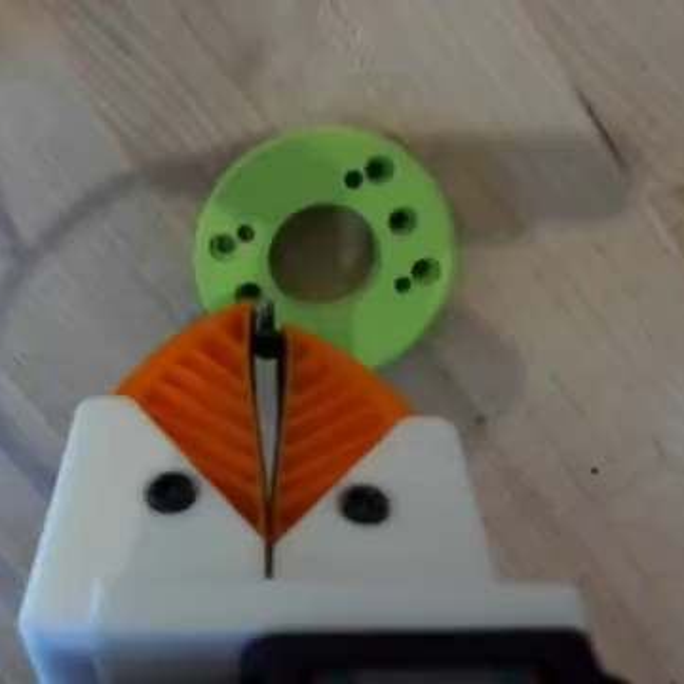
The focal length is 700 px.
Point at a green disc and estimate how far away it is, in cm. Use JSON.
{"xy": [323, 168], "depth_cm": 22.8}
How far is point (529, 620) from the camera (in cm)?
10.3
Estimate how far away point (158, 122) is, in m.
0.24
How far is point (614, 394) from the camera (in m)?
0.26
